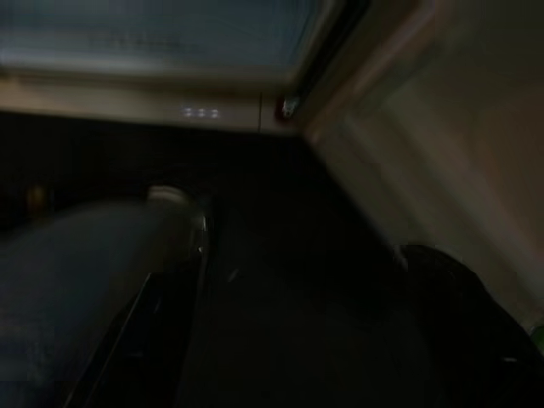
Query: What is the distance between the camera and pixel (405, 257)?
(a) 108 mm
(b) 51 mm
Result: (a)
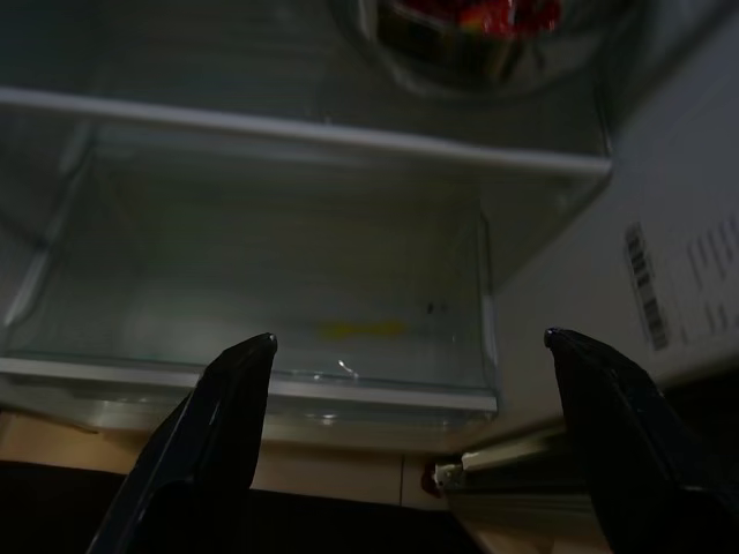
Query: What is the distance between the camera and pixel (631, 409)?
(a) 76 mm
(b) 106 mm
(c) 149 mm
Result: (a)
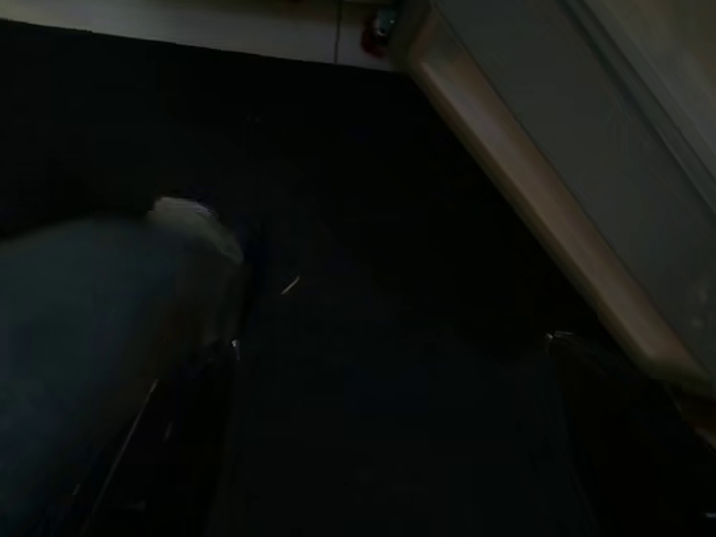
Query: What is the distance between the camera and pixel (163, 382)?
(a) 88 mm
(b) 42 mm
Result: (a)
